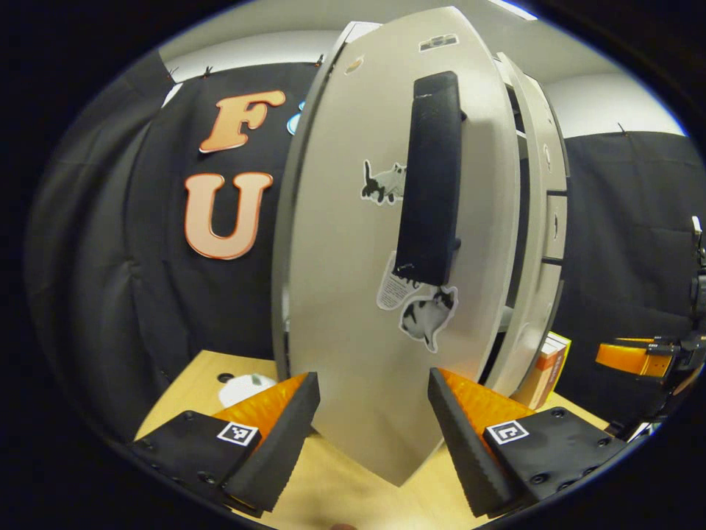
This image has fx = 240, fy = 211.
Between the point at (x=288, y=391) and the point at (x=499, y=422), which is nearer the lens? Reply in plain English.
The point at (x=499, y=422).
What is the distance between the camera and the point at (x=221, y=237)? Reply in plain English.
The point at (x=221, y=237) sits about 0.647 metres away.
Need depth of the point at (x=215, y=253) from the camera. Reply in plain English.
I'd say 0.652 metres.
What's the camera's distance to the point at (x=296, y=419)? Reply in plain English.
It's roughly 0.091 metres from the lens.
